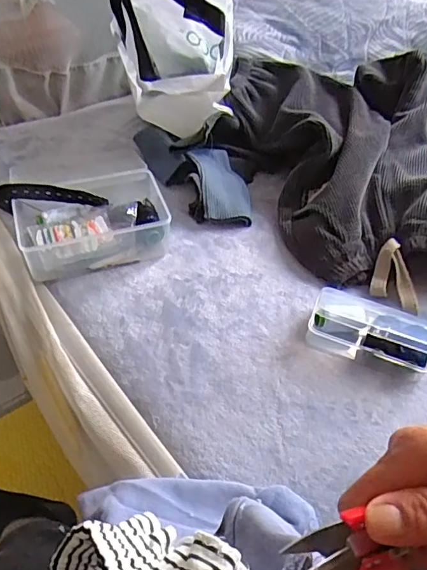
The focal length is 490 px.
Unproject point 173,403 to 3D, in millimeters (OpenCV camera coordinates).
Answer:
(-39, 117, 477)

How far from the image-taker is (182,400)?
1.571ft

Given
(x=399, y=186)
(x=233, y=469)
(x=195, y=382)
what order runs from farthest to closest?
1. (x=399, y=186)
2. (x=195, y=382)
3. (x=233, y=469)

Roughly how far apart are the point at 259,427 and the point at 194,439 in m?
0.06

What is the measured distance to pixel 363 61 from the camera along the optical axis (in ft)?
2.78

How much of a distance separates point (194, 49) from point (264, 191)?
0.27 m

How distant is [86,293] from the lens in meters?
0.56

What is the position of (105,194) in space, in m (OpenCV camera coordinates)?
(-0.138, -0.112, 0.631)

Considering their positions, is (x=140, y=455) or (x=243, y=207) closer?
(x=140, y=455)

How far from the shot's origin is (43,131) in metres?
0.75

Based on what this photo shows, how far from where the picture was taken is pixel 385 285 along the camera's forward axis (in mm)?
577

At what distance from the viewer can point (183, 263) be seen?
59.0 cm

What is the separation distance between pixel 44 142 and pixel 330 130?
1.319 feet

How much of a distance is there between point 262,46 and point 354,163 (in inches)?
11.89

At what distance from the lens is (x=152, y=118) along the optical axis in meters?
0.70

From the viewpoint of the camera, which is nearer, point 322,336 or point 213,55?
point 322,336

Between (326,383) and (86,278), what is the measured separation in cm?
29.5

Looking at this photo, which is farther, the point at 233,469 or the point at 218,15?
the point at 218,15

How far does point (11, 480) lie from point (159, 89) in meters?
0.66

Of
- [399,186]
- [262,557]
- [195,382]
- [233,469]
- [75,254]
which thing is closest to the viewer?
[262,557]

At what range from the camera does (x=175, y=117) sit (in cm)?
68.5

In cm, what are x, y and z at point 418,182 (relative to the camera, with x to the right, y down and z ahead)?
(25.1, -12.4, 63.4)

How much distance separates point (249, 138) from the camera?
718 mm
